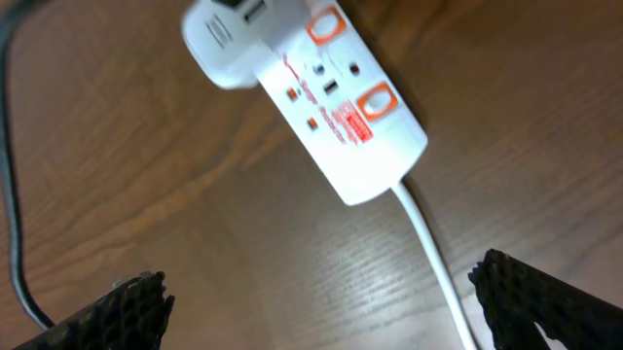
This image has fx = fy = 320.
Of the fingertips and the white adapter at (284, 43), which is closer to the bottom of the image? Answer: the fingertips
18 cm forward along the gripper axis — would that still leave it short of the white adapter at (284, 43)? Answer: no
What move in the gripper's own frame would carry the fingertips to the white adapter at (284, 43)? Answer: 1.4 cm left, 6.5 cm up, 11.3 cm forward
